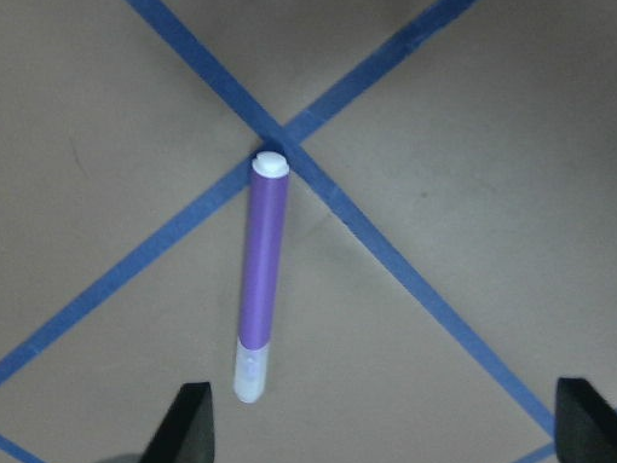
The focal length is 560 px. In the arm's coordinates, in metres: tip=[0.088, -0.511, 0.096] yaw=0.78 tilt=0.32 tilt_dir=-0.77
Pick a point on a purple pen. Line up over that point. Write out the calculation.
Purple pen: pixel (270, 171)
Spot straight below the gripper: (362, 223)
Gap right in the picture ≈ -0.038 m
Gap up in the picture ≈ 0.033 m
Picture right, in the arm's axes = (cos(yaw), sin(yaw)) = (cos(0.78), sin(0.78)) = (0.711, 0.703)
Picture up, in the arm's axes = (-sin(yaw), cos(yaw)) = (-0.703, 0.711)
Move = gap right × picture right + gap up × picture up = -0.038 × (0.711, 0.703) + 0.033 × (-0.703, 0.711) = (-0.050, -0.003) m
New position = tip + move = (0.088, -0.511) + (-0.050, -0.003) = (0.038, -0.514) m
Distance to move = √((-0.050)² + (-0.003)²) = 0.050 m
Lined up before the move (within 0.02 m)? 0.050 ≥ 0.02, so no
